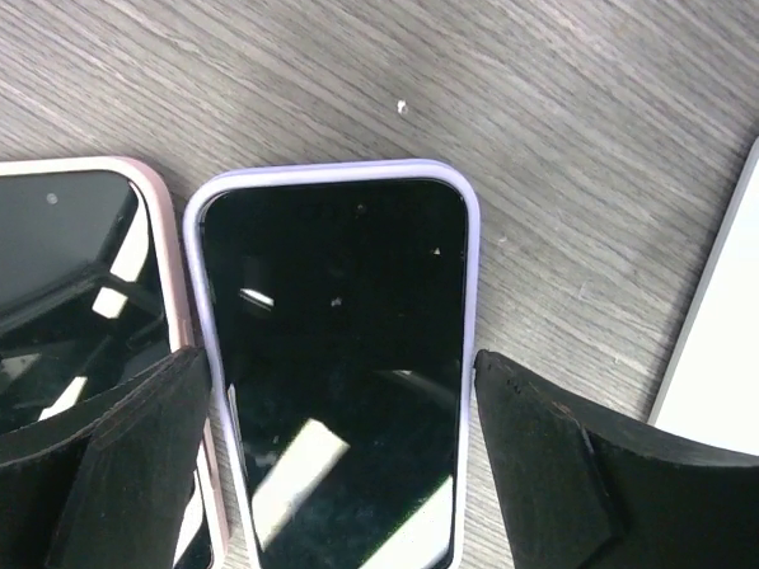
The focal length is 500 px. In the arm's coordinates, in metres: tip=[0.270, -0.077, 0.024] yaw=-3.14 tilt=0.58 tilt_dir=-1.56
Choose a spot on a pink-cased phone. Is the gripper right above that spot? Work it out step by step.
Pink-cased phone: at (206, 508)
Spot straight below the gripper: (342, 362)
Error right in the image: about -0.048 m
Error up in the image: about -0.060 m
Image right, in the arm's axes = (cos(yaw), sin(yaw)) = (cos(-3.14), sin(-3.14)) = (-1.000, -0.002)
Image up, in the arm's axes = (-sin(yaw), cos(yaw)) = (0.002, -1.000)
Move = error right * image right + error up * image up = -0.048 * (-1.000, -0.002) + (-0.060) * (0.002, -1.000) = (0.048, 0.060) m
Target = tip + move = (0.270, -0.077) + (0.048, 0.060) = (0.318, -0.017) m
Distance to move = sqrt(0.048^2 + 0.060^2) = 0.077 m
Lined up (within 0.02 m)? 0.077 >= 0.02, so no
